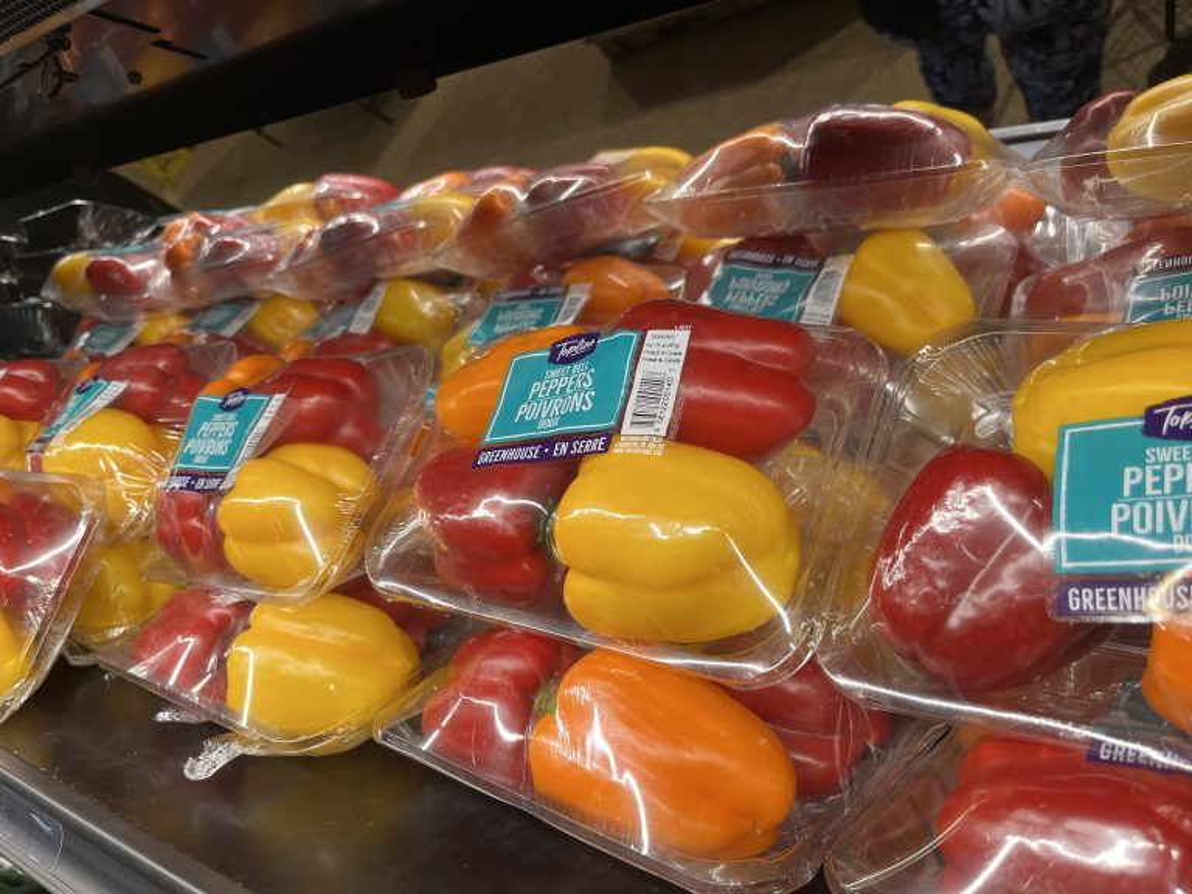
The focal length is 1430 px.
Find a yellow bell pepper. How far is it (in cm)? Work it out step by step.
Pixel: (675, 547)
Endpoints: (554, 534), (796, 556)
Size in pixels = √((796 − 554)² + (556 − 534)²) = 243 px
True size ≈ 9.1 cm
Depth = focal length × true size ÷ size in pixels = 1430 × 9.1 ÷ 243 = 53.6 cm
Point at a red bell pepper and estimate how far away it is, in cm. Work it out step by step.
Pixel: (975, 575)
Endpoints: (953, 447), (994, 689)
Size in pixels = √((994 − 953)² + (689 − 447)²) = 245 px
True size ≈ 8.2 cm
Depth = focal length × true size ÷ size in pixels = 1430 × 8.2 ÷ 245 = 47.9 cm
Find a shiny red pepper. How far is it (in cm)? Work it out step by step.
Pixel: (736, 377)
Endpoints: (647, 301), (796, 435)
Size in pixels = √((796 − 647)² + (435 − 301)²) = 200 px
True size ≈ 8.0 cm
Depth = focal length × true size ÷ size in pixels = 1430 × 8.0 ÷ 200 = 57.2 cm
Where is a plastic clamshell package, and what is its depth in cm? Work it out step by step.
Pixel: (651, 516)
Endpoints: (371, 571), (855, 455)
Size in pixels = √((855 − 371)² + (571 − 455)²) = 498 px
True size ≈ 19.5 cm
Depth = focal length × true size ÷ size in pixels = 1430 × 19.5 ÷ 498 = 56.0 cm
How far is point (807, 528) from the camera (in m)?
0.557
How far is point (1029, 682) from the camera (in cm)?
47.9
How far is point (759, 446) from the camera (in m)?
0.568
